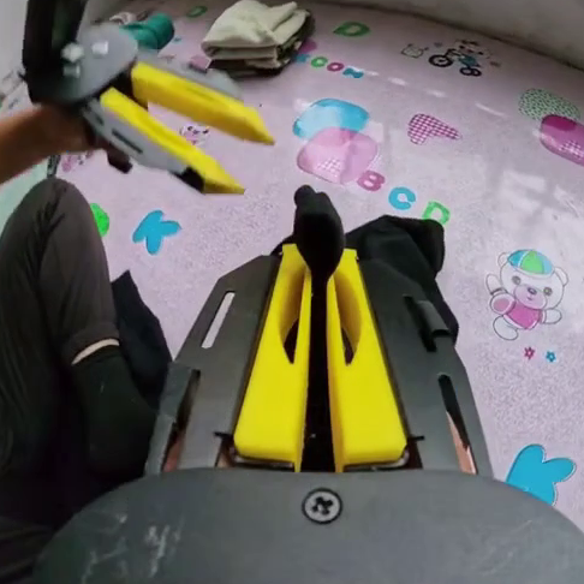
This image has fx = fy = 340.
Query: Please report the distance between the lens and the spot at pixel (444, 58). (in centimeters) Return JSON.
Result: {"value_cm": 62.9}
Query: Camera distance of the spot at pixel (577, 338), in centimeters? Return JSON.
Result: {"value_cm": 37.3}
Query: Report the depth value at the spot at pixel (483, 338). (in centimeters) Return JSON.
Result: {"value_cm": 41.3}
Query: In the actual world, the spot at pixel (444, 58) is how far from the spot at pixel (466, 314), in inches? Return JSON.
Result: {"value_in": 25.0}
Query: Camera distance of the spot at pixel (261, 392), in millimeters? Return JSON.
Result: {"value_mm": 72}
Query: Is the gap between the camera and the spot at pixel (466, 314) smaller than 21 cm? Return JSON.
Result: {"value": false}
